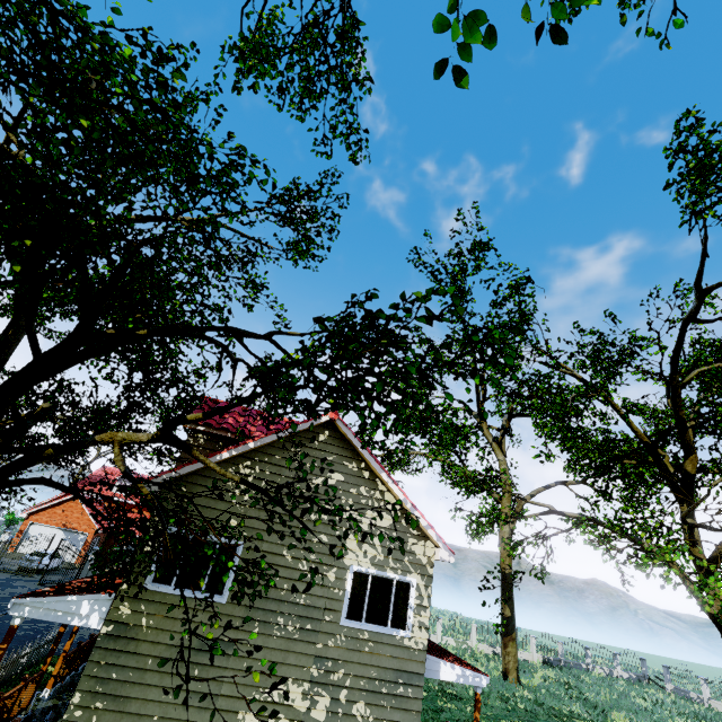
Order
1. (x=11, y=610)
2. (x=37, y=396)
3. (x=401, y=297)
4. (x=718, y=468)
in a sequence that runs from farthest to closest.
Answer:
(x=718, y=468) → (x=37, y=396) → (x=11, y=610) → (x=401, y=297)

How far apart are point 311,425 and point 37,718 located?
1307cm

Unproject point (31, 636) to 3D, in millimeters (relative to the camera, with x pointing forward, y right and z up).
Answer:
(15953, -14582, -12189)

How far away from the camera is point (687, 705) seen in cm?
2862

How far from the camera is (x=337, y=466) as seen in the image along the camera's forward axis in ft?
36.7

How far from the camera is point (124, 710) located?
7828 millimetres

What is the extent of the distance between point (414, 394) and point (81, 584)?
38.1ft

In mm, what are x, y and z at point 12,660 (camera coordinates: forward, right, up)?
(11867, -11441, -9846)

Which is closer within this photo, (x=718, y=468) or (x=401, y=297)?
(x=401, y=297)

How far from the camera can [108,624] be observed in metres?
8.34

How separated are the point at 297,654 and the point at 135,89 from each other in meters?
12.4

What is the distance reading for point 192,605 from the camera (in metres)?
8.87

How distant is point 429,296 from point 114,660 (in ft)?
35.3

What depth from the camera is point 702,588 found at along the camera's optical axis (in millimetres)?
11328

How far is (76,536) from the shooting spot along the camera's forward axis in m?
34.1

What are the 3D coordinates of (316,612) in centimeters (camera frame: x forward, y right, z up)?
(948, -117, -659)

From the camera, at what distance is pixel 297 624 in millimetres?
9258

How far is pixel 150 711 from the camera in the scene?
7.93 metres

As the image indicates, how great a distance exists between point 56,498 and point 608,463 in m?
51.9

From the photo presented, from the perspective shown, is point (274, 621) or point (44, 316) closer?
point (274, 621)

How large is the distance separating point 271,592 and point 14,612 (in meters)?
5.57

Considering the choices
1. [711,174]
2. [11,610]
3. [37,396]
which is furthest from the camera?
[37,396]

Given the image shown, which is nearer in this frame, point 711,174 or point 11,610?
point 11,610
